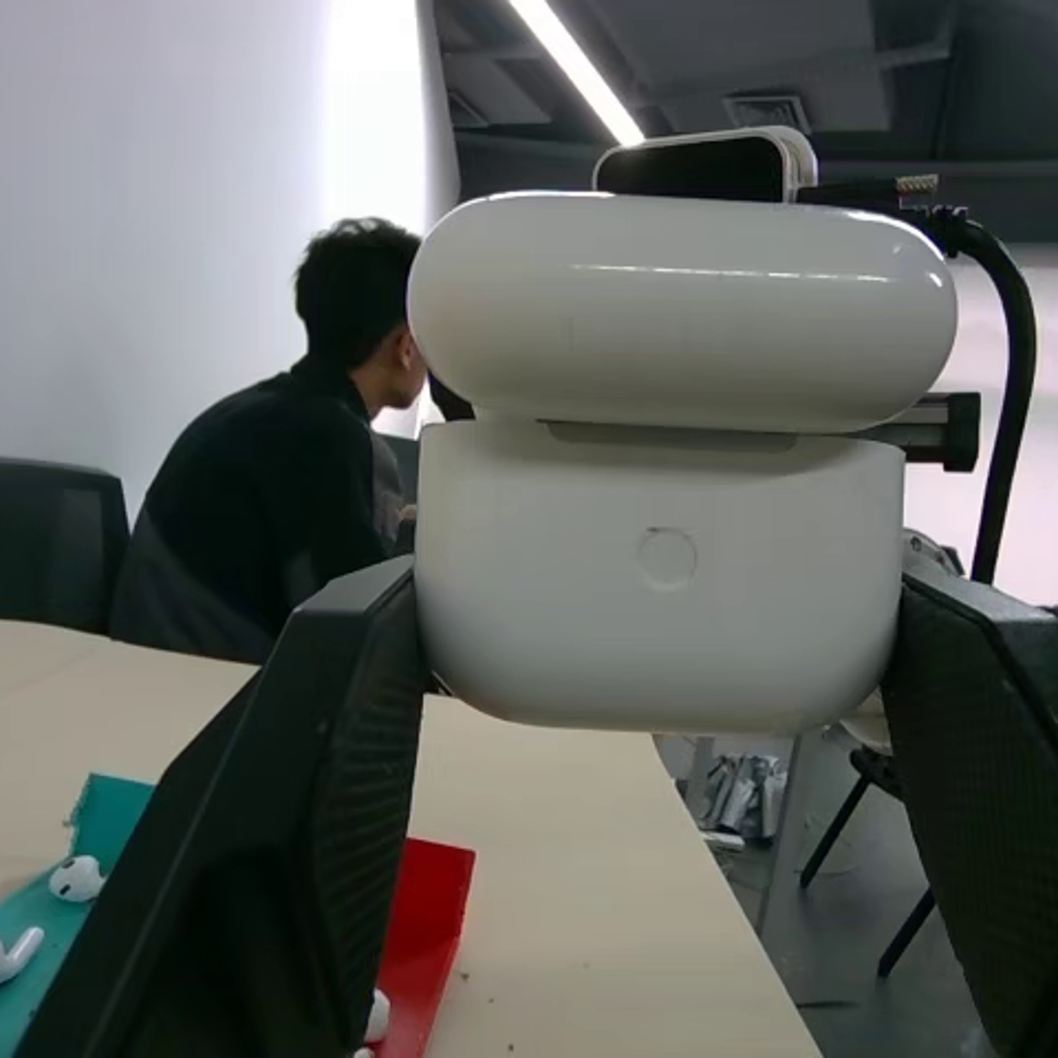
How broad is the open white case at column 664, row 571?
5.0 centimetres
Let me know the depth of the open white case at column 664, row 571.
8.7 centimetres
